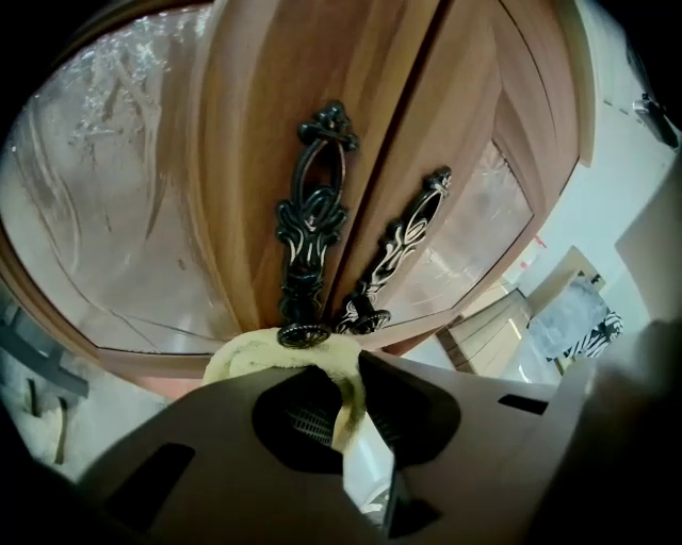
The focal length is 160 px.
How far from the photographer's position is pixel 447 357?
0.658 metres

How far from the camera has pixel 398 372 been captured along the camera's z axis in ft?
0.233

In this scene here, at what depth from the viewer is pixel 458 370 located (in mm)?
595
